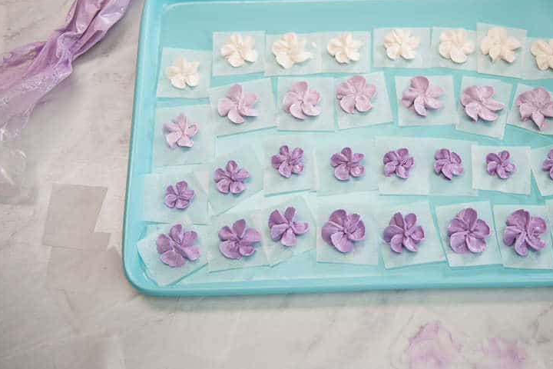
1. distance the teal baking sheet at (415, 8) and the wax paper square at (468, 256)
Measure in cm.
around 24.0 centimeters
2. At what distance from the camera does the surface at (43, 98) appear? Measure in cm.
around 81.8 centimeters
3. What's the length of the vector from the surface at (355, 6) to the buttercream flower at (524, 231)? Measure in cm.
around 26.1 centimeters
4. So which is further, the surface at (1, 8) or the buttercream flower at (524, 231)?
the surface at (1, 8)
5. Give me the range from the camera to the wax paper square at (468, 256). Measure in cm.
around 74.3 centimeters
